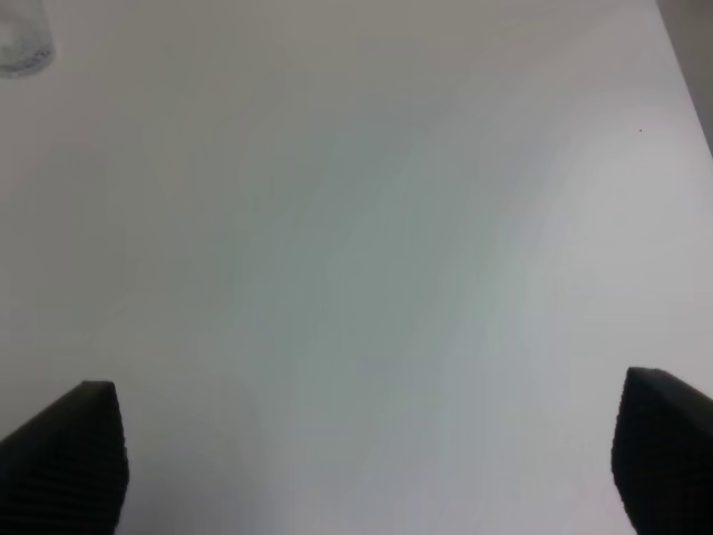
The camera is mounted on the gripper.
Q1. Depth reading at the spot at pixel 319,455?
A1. 0.299 m

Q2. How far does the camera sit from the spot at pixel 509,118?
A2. 0.424 m

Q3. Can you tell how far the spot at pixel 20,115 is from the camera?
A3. 0.357 m

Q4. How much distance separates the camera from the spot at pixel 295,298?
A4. 0.334 m

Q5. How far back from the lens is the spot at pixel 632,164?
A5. 0.423 m

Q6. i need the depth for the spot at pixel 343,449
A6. 0.302 m

